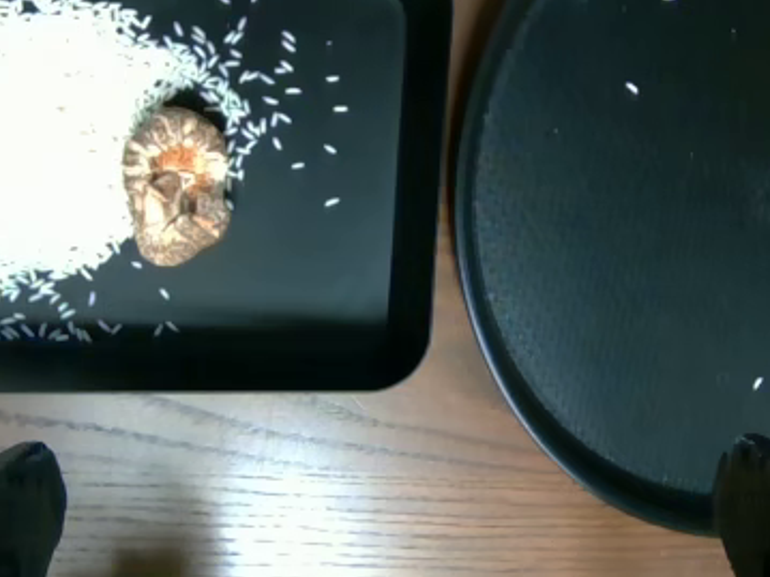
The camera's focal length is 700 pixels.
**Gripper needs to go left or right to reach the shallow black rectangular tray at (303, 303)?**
left

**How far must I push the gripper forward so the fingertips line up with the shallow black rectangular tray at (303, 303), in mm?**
204 millimeters

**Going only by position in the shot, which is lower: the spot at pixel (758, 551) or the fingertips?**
the spot at pixel (758, 551)

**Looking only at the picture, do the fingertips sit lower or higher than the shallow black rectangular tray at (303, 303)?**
lower

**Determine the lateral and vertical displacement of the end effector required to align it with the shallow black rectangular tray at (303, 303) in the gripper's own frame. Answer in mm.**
40 millimeters left and 100 millimeters down

